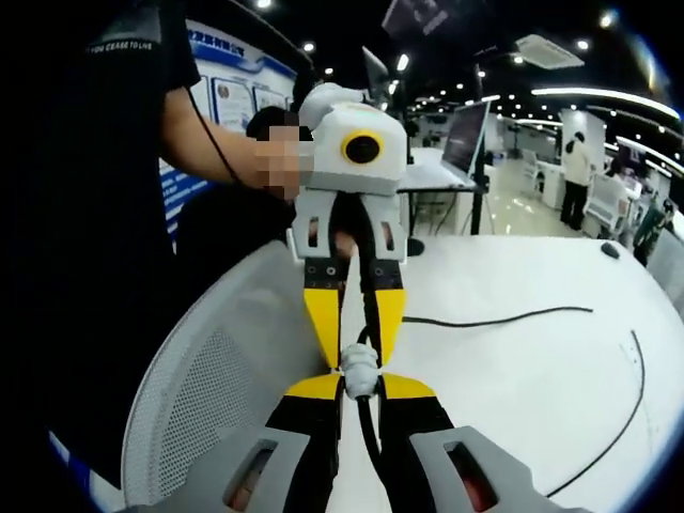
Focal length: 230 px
### Estimate the distance between the camera and the surface at column 265, row 326. Give it in centimeters. Roughly is fine. Answer in a sentence.
In this image, the depth of the surface at column 265, row 326 is roughly 27 cm.

### Estimate, in the real 3D scene, the distance from the surface at column 332, row 271 to the gland located at column 360, row 372. Give it in centimeters. Roughly is fine. Answer in a sentence.
In the real scene, the surface at column 332, row 271 and the gland located at column 360, row 372 are separated by 7 cm, point to point.

### whats closer to the camera the surface at column 202, row 393 or the gland located at column 360, row 372
Answer in a sentence.
Weighing the surface at column 202, row 393 against the gland located at column 360, row 372 for camera distance, the nearer is the gland located at column 360, row 372.

